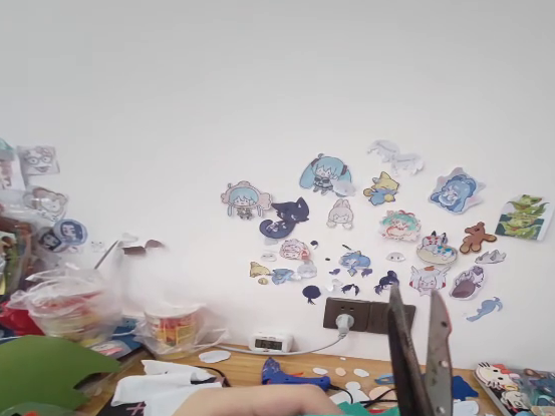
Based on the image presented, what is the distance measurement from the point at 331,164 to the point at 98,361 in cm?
54.4

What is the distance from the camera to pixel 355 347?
0.575 metres

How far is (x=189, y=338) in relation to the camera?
57.2cm

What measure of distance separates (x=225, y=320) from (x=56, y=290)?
0.880 ft

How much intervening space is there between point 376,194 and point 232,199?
0.837ft

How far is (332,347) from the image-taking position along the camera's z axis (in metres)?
0.573

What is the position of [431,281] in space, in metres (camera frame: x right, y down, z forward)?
(0.277, 0.169, 0.514)

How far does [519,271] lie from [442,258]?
150 mm

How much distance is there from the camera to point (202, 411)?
0.341 feet

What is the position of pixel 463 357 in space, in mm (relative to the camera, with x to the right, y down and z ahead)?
(353, 377, 492)

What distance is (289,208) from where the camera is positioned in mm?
586

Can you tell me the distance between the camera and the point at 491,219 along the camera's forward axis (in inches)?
19.33

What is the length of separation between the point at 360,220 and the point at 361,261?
0.100 metres

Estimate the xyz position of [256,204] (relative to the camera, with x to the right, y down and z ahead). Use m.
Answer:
(-0.033, -0.006, 0.605)

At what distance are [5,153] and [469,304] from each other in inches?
35.82

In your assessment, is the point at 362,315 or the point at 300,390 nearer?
the point at 300,390

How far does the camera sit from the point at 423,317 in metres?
0.535

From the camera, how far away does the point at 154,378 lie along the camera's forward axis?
0.461 meters

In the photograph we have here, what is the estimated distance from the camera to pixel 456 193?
0.505 metres

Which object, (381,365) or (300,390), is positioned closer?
(300,390)
